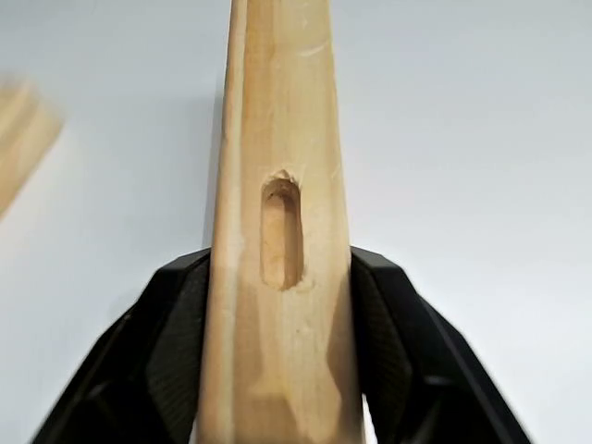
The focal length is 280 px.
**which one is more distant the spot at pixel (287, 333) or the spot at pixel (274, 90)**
the spot at pixel (274, 90)

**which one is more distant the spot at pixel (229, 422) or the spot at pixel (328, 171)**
the spot at pixel (328, 171)

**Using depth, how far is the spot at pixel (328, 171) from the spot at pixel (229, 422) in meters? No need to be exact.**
0.07m

